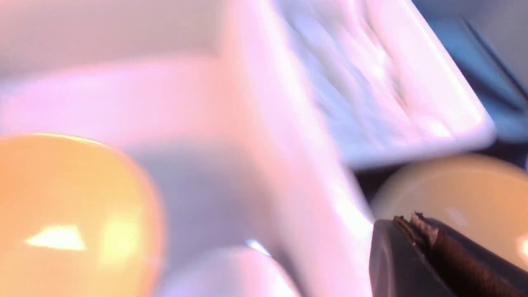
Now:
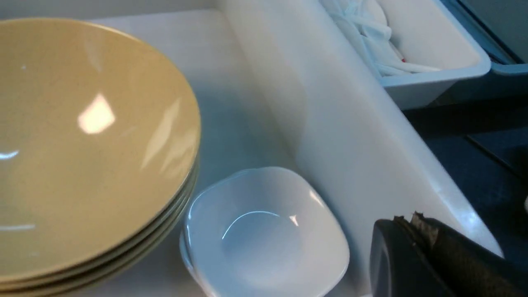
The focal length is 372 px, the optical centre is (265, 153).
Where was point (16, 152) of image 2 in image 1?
out of view
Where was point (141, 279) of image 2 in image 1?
out of view
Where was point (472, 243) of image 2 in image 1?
on the gripper
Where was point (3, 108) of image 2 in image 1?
out of view
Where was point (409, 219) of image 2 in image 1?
on the gripper
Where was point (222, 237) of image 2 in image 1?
out of view
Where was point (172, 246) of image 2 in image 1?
out of view
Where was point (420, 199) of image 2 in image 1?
out of view
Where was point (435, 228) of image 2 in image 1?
on the gripper
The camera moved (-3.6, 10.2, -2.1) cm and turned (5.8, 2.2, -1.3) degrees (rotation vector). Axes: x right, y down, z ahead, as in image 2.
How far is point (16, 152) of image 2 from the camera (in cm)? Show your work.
Same point in image 1: out of view, so can't triangulate
Depth by eye ≈ 33.4 cm
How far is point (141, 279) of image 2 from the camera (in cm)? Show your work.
Same point in image 1: out of view, so can't triangulate
Depth by eye ≈ 33.1 cm
